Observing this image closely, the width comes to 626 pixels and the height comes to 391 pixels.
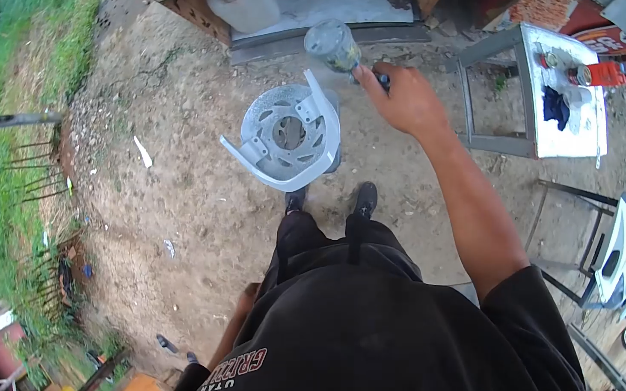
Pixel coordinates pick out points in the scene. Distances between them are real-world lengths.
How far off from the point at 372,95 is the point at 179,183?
1.558 meters

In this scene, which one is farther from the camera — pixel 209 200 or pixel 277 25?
pixel 209 200

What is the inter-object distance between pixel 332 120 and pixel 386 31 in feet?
2.869

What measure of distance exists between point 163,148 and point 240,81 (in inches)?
26.93

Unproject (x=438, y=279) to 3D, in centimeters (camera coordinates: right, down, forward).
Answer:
(81.7, 54.9, 151.0)

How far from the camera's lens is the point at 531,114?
611 millimetres

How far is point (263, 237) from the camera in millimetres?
1599

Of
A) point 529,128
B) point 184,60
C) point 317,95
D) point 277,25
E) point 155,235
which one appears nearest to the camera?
point 317,95

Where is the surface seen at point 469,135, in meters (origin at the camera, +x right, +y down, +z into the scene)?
(0.776, -0.307, 1.124)

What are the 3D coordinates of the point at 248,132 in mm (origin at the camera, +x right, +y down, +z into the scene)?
(-159, -156, 627)

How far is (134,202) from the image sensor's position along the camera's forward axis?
66.11 inches

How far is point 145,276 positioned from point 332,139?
6.582 ft

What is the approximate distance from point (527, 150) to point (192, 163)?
67.31 inches

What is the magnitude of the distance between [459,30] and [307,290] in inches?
59.39

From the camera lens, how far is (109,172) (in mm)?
1614

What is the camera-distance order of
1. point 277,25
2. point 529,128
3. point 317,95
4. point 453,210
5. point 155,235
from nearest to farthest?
point 453,210 < point 317,95 < point 529,128 < point 277,25 < point 155,235

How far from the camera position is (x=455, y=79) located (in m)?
1.223

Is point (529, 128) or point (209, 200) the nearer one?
point (529, 128)

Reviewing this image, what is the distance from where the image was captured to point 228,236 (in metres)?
1.617

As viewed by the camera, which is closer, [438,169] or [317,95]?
[438,169]

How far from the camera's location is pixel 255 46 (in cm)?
116.9

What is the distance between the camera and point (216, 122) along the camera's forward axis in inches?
56.70

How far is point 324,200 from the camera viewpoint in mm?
1491
